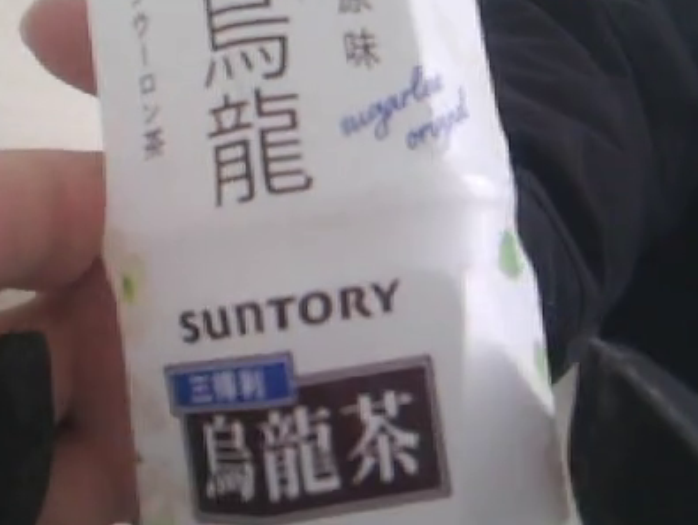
How far back from the lens is pixel (578, 497)? Reply in plain English.
Answer: 122 mm.
Taking 210 mm as the threshold, is pixel (288, 306) beyond it from the camera?
Answer: No.
Can you see the bottle?
Answer: Yes.
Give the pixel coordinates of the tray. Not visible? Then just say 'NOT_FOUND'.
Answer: NOT_FOUND
